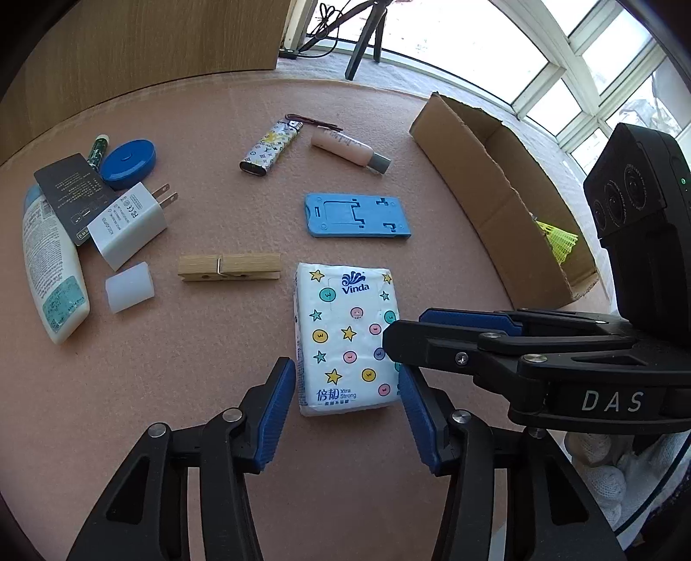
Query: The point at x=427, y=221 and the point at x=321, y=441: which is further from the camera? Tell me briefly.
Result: The point at x=427, y=221 is more distant.
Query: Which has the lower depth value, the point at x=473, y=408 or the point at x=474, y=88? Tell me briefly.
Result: The point at x=473, y=408 is in front.
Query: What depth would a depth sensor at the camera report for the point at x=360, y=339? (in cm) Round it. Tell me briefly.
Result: The camera is 13 centimetres from the point at x=360, y=339.
